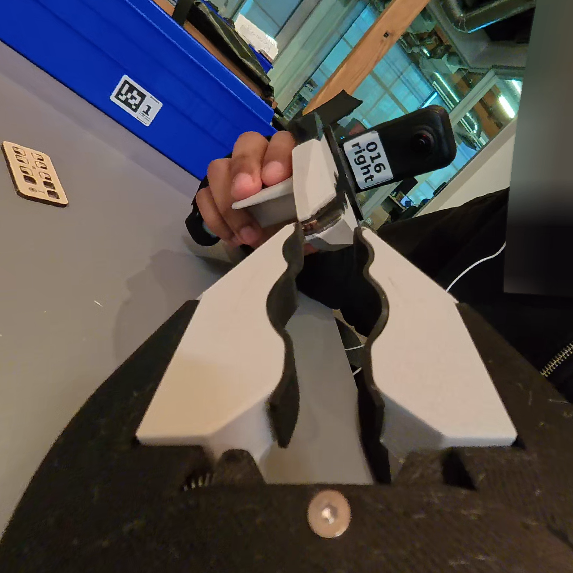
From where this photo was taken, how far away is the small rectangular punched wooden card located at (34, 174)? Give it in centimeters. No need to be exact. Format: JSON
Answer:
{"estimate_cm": 24}
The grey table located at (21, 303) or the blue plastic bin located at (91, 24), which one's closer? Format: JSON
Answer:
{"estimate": "grey table"}
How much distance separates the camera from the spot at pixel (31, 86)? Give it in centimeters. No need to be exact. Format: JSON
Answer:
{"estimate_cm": 33}
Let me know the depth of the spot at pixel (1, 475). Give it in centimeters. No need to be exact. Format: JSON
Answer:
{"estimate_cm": 13}
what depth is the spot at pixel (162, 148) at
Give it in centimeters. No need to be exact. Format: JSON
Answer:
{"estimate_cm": 41}
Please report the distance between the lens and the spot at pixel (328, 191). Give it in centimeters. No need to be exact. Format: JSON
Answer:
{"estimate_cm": 16}
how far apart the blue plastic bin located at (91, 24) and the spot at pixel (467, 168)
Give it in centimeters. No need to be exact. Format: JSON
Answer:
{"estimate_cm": 320}
